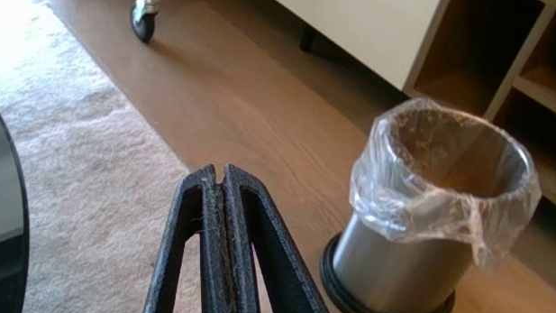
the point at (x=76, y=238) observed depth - 1.01 m.
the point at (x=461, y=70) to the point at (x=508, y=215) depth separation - 0.57 m.
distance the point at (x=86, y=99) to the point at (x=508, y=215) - 0.90 m.
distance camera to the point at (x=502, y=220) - 0.81 m.
